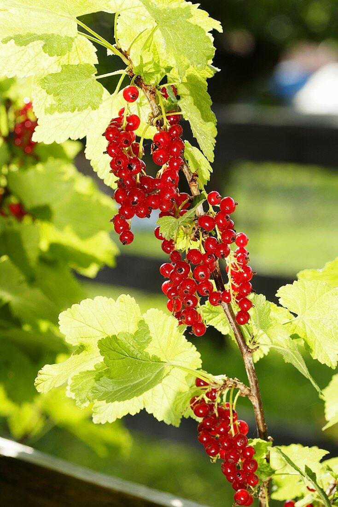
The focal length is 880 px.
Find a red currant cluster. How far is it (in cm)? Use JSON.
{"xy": [177, 204], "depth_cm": 50.5}
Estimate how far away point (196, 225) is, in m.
0.497
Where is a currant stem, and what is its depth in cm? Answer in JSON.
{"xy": [104, 42], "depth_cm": 49.0}
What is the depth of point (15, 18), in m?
0.481
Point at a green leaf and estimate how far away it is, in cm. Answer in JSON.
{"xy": [276, 336], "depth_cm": 49.7}
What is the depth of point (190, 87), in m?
0.496
